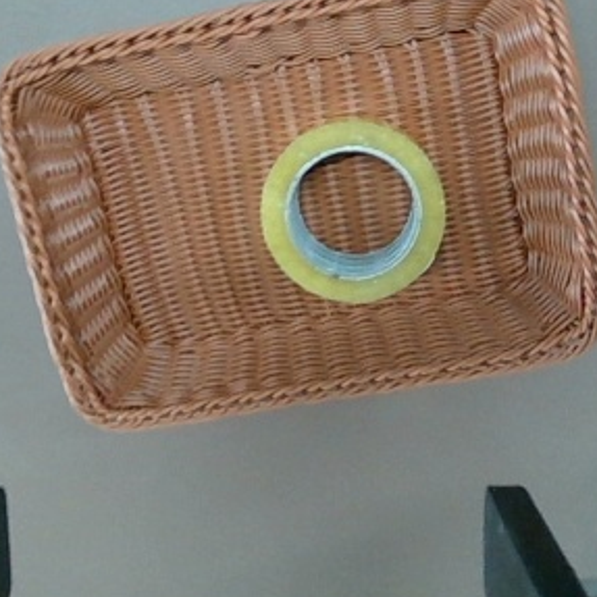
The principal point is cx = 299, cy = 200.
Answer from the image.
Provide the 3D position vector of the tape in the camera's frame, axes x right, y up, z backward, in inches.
1.0, -1.8, -19.8
